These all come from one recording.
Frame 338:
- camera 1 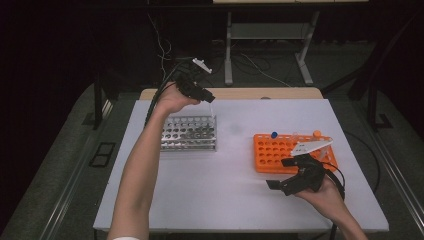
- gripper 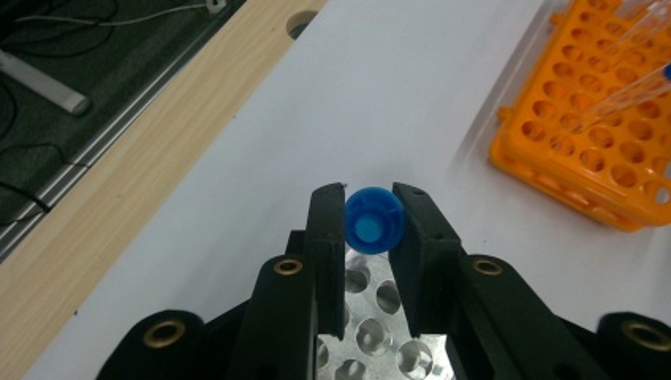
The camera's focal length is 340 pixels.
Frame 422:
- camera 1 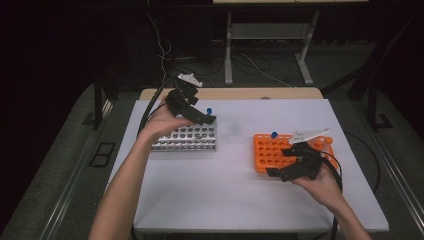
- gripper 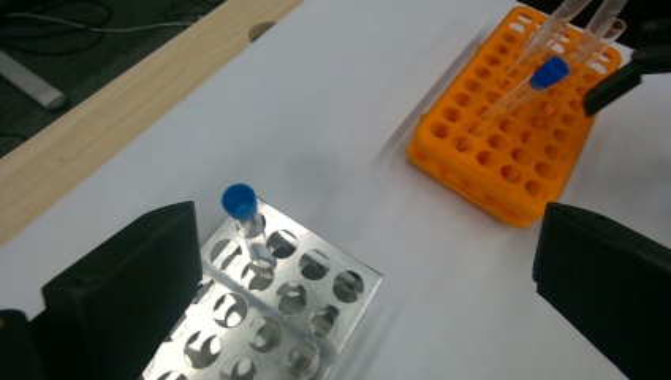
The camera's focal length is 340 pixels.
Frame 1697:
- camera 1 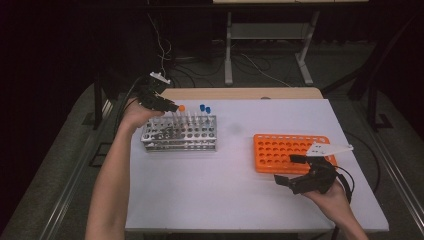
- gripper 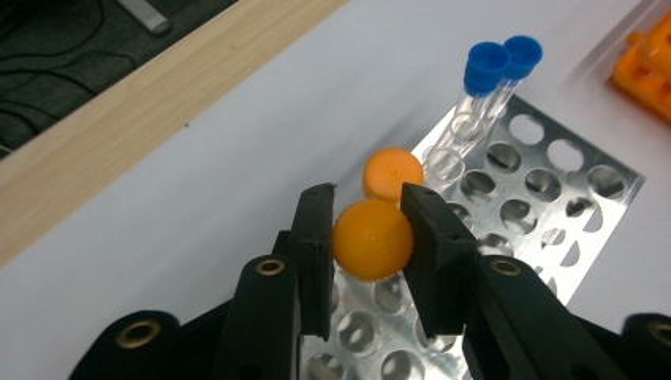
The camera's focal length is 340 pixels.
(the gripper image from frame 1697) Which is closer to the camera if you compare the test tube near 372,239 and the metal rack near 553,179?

test tube

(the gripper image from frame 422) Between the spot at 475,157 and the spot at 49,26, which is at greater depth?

spot at 49,26

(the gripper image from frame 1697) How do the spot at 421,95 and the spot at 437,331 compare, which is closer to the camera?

spot at 437,331

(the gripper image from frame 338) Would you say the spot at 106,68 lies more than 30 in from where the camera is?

Yep

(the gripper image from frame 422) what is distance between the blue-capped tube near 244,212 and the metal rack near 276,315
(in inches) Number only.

2.5

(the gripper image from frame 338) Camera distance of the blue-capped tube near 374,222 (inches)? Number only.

3.6

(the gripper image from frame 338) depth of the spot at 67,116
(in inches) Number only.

44.2

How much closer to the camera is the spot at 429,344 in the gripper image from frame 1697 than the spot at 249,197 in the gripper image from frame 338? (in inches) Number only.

5.6

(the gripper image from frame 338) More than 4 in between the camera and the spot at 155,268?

Yep

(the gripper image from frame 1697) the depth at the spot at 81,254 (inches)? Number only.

9.3

